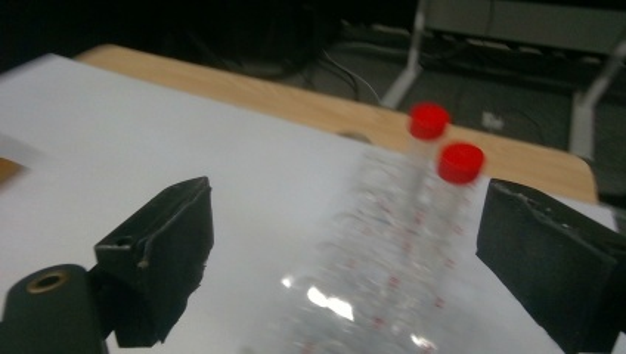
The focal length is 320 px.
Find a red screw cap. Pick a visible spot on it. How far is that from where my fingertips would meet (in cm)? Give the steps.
Where the fingertips would meet: at (337, 195), depth: about 11.2 cm
Red screw cap: at (428, 121), depth: about 17.1 cm
Forward = object depth - fingertip depth = 17.1 - 11.2 = 5.9 cm
Right of the fingertips: about 5.3 cm
Down from the fingertips: about -3.6 cm
Distance = sqrt(forward^2 + right^2 + down^2) = sqrt(5.9^2 + 5.3^2 + (-3.6)^2) = 8.7 cm
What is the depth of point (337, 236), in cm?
27.1
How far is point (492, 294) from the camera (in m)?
0.231
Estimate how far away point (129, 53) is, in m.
0.595
